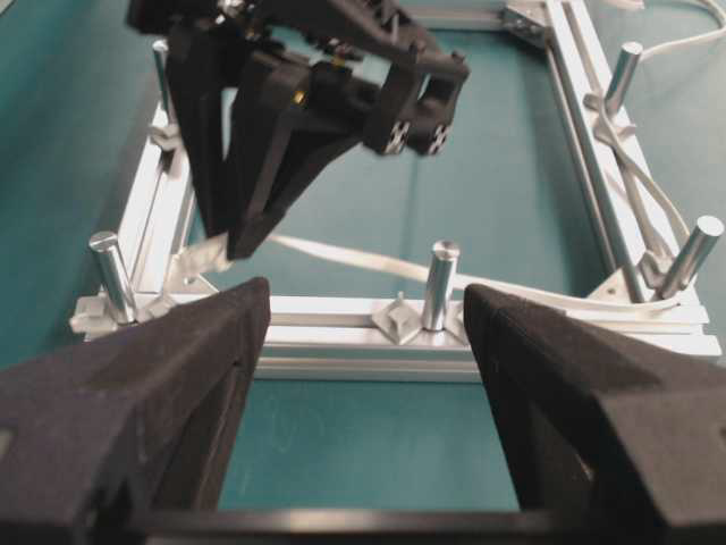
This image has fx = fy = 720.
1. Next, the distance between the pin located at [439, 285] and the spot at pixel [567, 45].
Roughly 11.7 inches.
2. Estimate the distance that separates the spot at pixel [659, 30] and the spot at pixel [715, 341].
Somewhere around 13.6 inches.
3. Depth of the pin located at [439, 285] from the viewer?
Roughly 12.8 inches from the viewpoint.
